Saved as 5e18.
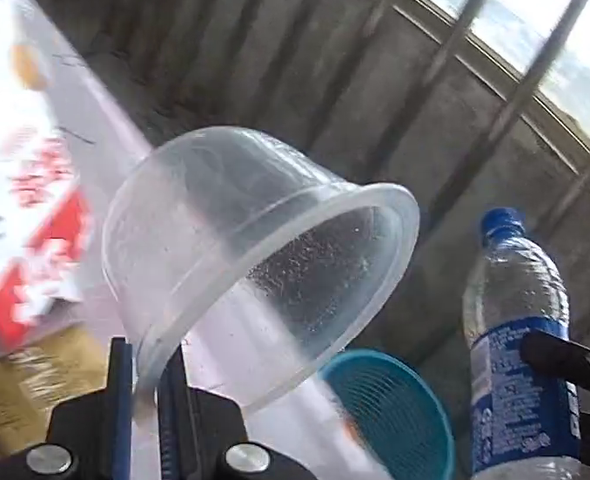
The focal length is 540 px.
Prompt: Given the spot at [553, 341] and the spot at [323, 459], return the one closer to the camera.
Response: spot at [553, 341]

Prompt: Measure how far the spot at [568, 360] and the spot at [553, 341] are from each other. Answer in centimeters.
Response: 1.3

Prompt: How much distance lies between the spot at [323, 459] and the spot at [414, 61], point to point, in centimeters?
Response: 79.0

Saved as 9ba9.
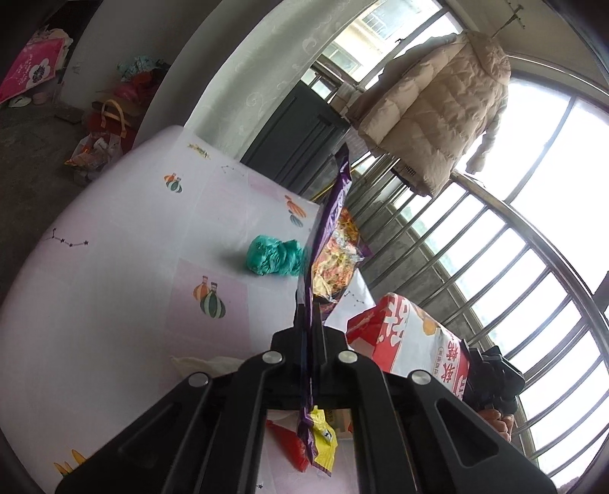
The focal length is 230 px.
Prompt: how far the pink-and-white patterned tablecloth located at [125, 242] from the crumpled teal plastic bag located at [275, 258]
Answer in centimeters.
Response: 19.0

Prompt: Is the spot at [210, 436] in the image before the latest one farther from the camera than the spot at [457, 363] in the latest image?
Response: nope

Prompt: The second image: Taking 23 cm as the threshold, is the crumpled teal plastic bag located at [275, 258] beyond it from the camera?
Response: yep

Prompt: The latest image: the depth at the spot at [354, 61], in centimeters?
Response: 279.6

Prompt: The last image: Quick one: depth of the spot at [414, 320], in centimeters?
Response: 19.3

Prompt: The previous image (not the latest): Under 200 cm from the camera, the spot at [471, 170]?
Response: yep

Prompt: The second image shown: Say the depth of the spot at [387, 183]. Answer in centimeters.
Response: 146.3

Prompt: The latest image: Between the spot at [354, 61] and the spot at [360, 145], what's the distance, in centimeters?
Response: 301.8

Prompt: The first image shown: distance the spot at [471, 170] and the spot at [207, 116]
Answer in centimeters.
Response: 65.6

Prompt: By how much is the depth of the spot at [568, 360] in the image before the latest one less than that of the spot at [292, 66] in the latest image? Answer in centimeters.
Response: 39.7

